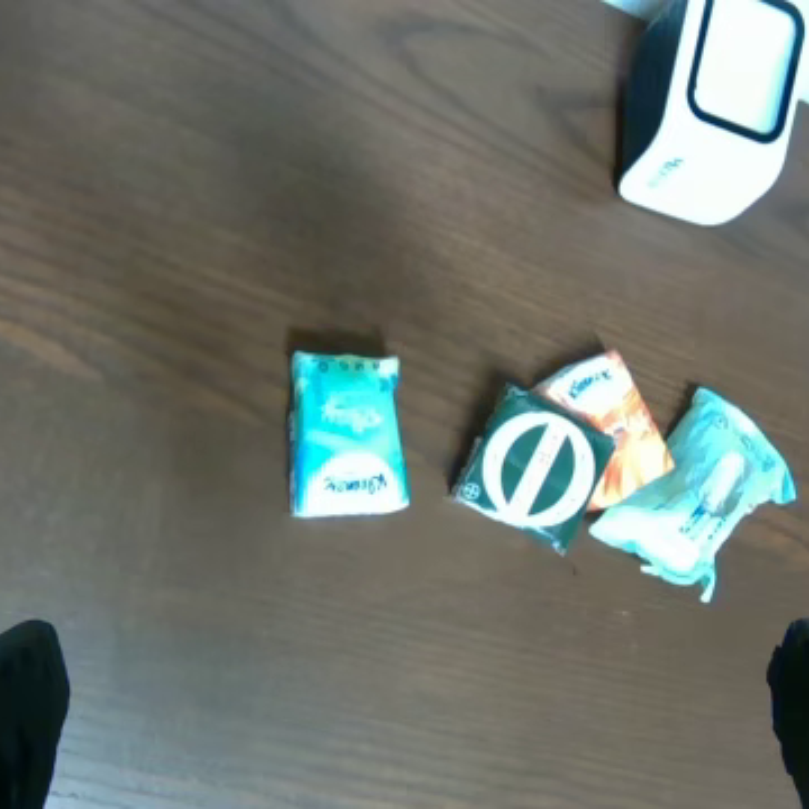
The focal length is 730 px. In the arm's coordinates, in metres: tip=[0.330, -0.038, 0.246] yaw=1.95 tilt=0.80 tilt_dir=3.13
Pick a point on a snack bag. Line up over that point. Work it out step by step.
Snack bag: at (349, 468)
Where the gripper would land: (199, 621)
Error right in the picture ≈ 0.056 m
Error up in the picture ≈ 0.068 m
Picture right, in the arm's axes = (cos(yaw), sin(yaw)) = (cos(1.95), sin(1.95)) = (-0.370, 0.929)
Picture up, in the arm's axes = (-sin(yaw), cos(yaw)) = (-0.929, -0.370)
Move = error right × picture right + error up × picture up = 0.056 × (-0.370, 0.929) + 0.068 × (-0.929, -0.370) = (-0.084, 0.027) m
Target = tip + move = (0.330, -0.038) + (-0.084, 0.027) = (0.246, -0.011) m
Distance to move = √((-0.084)² + 0.027²) = 0.088 m
Lined up already (within 0.02 m)? 0.088 ≥ 0.02, so no
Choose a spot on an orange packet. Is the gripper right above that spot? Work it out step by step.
Orange packet: at (594, 389)
Where the gripper would land: (199, 621)
Error right in the picture ≈ 0.189 m
Error up in the picture ≈ 0.121 m
Picture right, in the arm's axes = (cos(yaw), sin(yaw)) = (cos(1.95), sin(1.95)) = (-0.370, 0.929)
Picture up, in the arm's axes = (-sin(yaw), cos(yaw)) = (-0.929, -0.370)
Move = error right × picture right + error up × picture up = 0.189 × (-0.370, 0.929) + 0.121 × (-0.929, -0.370) = (-0.182, 0.131) m
Target = tip + move = (0.330, -0.038) + (-0.182, 0.131) = (0.148, 0.093) m
Distance to move = √((-0.182)² + 0.131²) = 0.224 m
Lined up (within 0.02 m)? 0.224 ≥ 0.02, so no
